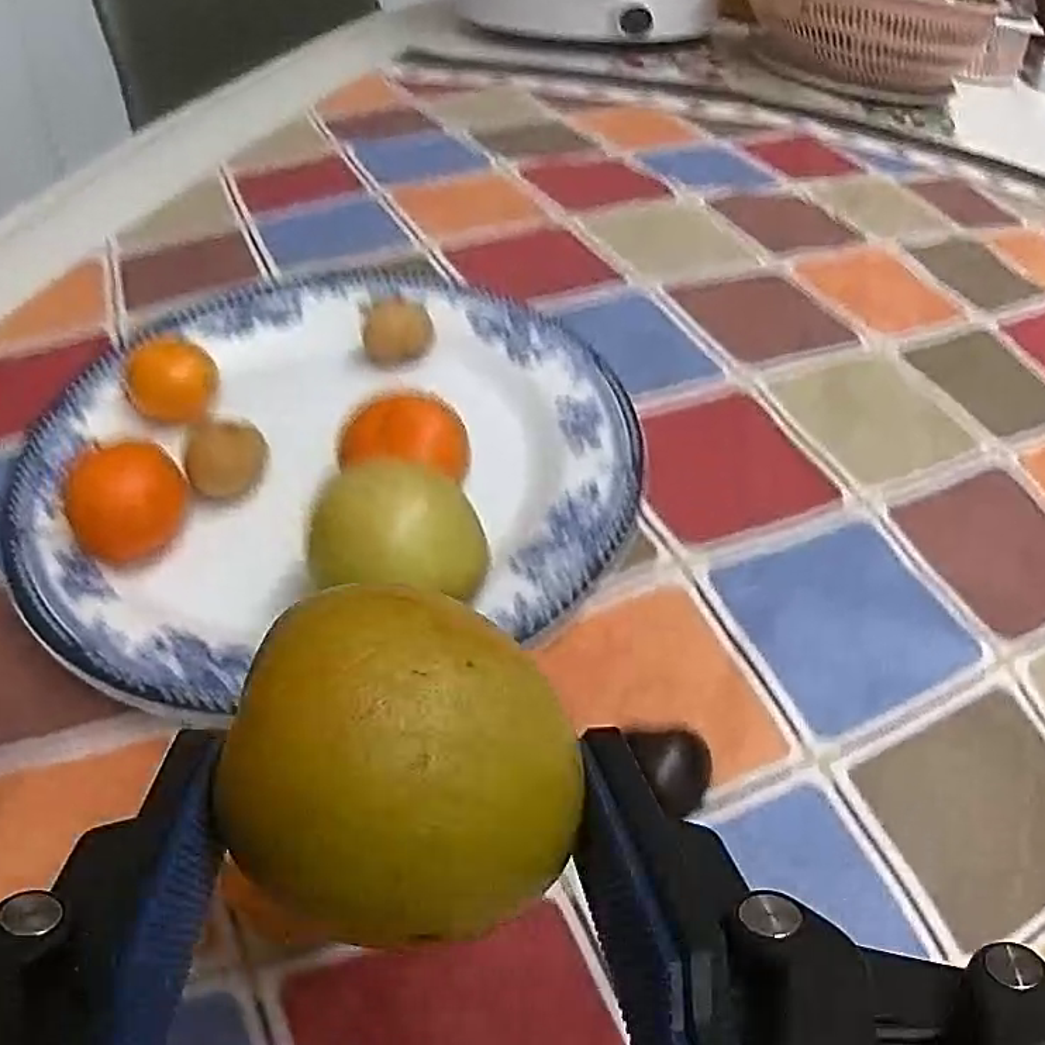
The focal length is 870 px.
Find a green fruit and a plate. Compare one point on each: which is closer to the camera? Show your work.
Green fruit: pixel (388, 521), depth ≈ 21.5 cm
Plate: pixel (169, 630), depth ≈ 24.1 cm
Comparison: 21.5 < 24.1
Answer: green fruit
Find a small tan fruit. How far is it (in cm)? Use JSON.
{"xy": [224, 458], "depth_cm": 27.3}
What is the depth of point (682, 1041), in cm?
6.1
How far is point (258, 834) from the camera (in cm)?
9.4
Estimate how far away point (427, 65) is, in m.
0.64
